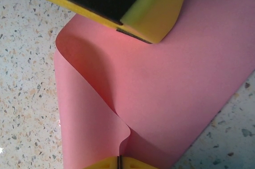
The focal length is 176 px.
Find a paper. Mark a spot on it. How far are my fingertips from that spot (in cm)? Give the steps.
Where the fingertips would meet: at (120, 166), depth ≈ 9.3 cm
Paper: at (184, 78), depth ≈ 8.5 cm
Forward = object depth - fingertip depth = 8.5 - 9.3 = -0.8 cm
Right of the fingertips ≈ 3.1 cm
Down from the fingertips ≈ -4.6 cm
Total distance = √(forward² + right² + down²) = √((-0.8)² + 3.1² + (-4.6)²) = 5.6 cm
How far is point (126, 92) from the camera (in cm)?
9.6
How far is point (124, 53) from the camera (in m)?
0.096
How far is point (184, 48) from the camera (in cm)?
8.6
